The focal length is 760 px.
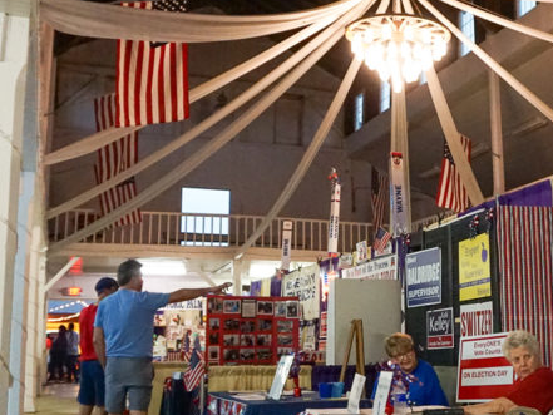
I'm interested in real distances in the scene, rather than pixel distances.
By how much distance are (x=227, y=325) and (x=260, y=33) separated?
275 cm

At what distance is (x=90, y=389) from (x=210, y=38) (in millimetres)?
3292

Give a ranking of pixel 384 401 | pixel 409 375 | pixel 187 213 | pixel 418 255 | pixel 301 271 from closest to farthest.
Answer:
pixel 384 401 < pixel 409 375 < pixel 418 255 < pixel 301 271 < pixel 187 213

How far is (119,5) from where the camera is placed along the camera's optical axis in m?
5.69

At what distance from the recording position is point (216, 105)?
20051 millimetres

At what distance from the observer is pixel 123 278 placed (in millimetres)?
6138

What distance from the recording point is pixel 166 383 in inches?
345

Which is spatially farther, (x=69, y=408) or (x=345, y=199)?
(x=345, y=199)

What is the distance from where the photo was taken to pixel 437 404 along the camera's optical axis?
4.84m

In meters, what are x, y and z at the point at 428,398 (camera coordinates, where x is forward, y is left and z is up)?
(4.84, -0.98, -1.23)

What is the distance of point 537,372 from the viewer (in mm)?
4032

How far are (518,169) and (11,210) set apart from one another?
13028 millimetres

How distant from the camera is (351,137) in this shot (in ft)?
65.0

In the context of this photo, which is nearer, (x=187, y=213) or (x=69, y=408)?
(x=69, y=408)

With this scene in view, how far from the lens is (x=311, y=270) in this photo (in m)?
10.9

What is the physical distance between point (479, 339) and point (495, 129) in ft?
19.5

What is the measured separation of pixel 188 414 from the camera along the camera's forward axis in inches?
313

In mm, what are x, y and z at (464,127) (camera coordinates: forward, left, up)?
(14972, -3791, 1619)

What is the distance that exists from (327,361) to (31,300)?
7.13 metres

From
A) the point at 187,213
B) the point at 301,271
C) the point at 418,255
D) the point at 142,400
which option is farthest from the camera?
the point at 187,213

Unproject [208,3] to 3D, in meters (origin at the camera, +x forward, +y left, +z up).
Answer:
(19.86, 1.66, 5.22)

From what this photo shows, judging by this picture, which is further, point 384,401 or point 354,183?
point 354,183

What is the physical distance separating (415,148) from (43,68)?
31.6 feet
